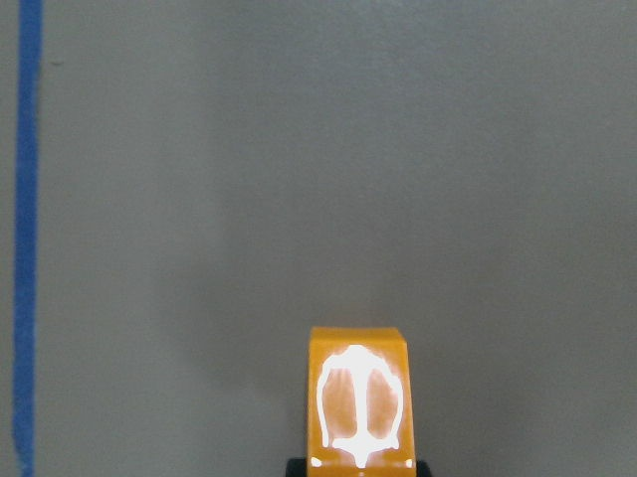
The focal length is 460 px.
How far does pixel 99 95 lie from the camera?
18.7 cm

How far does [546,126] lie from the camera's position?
0.574 feet

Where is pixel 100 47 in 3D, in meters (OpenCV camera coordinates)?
(-0.089, -0.077, 0.186)

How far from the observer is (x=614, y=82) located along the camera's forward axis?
17.2 cm

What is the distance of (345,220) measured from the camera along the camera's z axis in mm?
182

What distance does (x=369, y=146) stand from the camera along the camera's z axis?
0.180 meters

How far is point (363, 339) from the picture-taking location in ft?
0.477

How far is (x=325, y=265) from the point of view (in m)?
0.184

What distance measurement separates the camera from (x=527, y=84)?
0.573 ft

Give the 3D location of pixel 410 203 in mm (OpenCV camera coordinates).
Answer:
(36, -13, 180)

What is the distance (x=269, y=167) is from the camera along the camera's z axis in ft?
0.602

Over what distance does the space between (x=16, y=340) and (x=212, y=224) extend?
0.327ft

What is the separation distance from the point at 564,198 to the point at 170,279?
6.25 inches

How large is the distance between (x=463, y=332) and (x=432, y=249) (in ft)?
0.114

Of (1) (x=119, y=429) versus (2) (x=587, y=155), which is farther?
(1) (x=119, y=429)

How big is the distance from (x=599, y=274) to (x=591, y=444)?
0.067m

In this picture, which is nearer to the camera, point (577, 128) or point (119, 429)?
point (577, 128)

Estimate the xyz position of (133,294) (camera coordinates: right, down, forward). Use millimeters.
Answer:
(-77, 24, 191)

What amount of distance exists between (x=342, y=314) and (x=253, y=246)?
0.045 metres

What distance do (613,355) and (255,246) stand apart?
0.479ft
